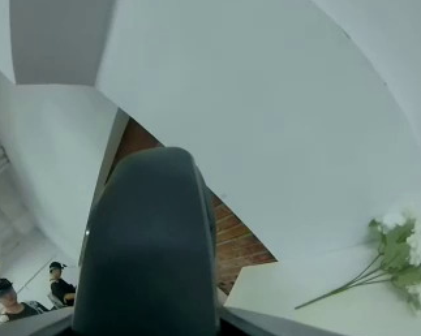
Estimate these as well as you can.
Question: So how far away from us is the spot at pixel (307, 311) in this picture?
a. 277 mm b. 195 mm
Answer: a

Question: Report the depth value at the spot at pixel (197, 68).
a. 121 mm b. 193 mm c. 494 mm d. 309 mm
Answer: d

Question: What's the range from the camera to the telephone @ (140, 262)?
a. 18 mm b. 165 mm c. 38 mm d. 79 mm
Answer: d

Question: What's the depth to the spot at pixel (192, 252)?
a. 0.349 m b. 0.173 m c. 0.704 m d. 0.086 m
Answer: d

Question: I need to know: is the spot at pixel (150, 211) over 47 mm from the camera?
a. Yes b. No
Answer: a

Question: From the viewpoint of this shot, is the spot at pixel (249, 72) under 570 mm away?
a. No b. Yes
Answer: b

